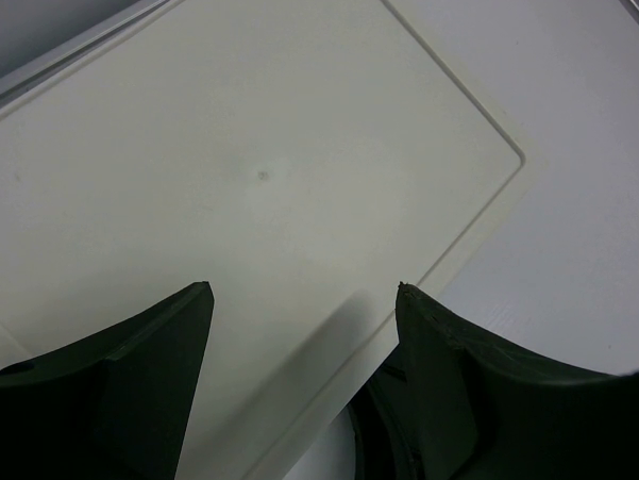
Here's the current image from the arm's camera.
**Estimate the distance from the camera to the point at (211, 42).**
It's roughly 0.174 meters from the lens.

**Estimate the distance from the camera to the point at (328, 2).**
It's roughly 0.191 meters from the lens.

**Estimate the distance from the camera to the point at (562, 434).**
It's roughly 0.054 meters from the lens.

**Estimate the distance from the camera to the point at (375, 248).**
It's roughly 0.177 meters from the lens.

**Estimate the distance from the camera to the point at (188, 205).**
It's roughly 0.161 meters from the lens.

